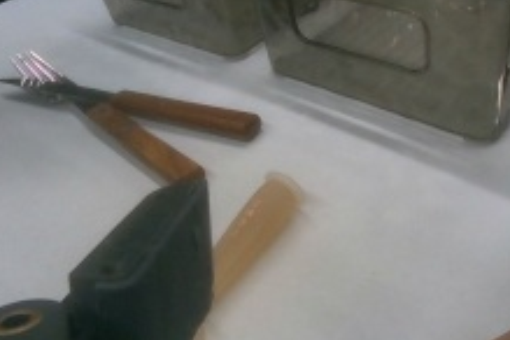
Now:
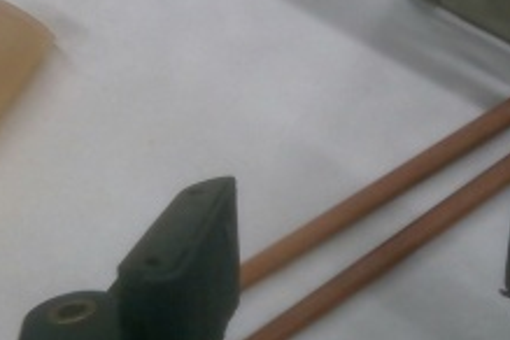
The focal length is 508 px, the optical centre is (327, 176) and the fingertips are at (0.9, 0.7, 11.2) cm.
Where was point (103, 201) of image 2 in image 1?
[335, 313]
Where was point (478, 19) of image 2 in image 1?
out of view
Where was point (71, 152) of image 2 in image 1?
[310, 278]
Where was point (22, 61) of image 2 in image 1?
[281, 215]
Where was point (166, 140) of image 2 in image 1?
[383, 272]
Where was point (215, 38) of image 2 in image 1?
[416, 205]
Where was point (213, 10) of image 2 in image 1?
[413, 188]
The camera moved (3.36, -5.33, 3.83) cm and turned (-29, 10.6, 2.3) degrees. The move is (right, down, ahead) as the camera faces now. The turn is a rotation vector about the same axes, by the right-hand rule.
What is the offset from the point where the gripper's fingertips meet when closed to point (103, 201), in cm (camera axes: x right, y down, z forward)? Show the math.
In image 1: (335, 313)
Lens distortion: small
Without the rotation = (335, 313) rotated by (29, -10.6, -2.3) degrees = (239, 51)
Parallax in y = 51 − 201 = -150 px
Pixels from centre = 51 − 176 = -125 px
Depth = (focal length × move down − pixels from centre × move ahead) / parallax = (508 × (-5.33) − (-125) × 3.83) / (-150) = (-2707.64 − (-478.75)) / (-150) = -2228.89 / (-150) = 14.9 cm
Right of the camera = (x − centre x) × depth / focal length = (103 − 327) × 14.9 / 508 = -6.6 cm
Down from the camera = (y − centre y) × depth / focal length = (201 − 176) × 14.9 / 508 = 0.7 cm
From the fingertips = (right, down, depth) − fingertips = (-6.6, 0.7, 14.9) − (0.9, 0.7, 11.2) = (-7.5, 0.0, 3.7) cm
Between the fingers? no
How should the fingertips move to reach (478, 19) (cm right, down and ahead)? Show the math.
In image 1: out of view, so can't triangulate
Depth ≈ 15.8 cm
Right of the camera = (x − centre x) × depth / focal length = (478 − 327) × 15.8 / 508 = 4.7 cm
Down from the camera = (y − centre y) × depth / focal length = (19 − 176) × 15.8 / 508 = -4.9 cm
From the fingertips = (right, down, depth) − fingertips = (4.7, -4.9, 15.8) − (0.9, 0.7, 11.2) = (3.8, -5.6, 4.6) cm
Between the fingers? no
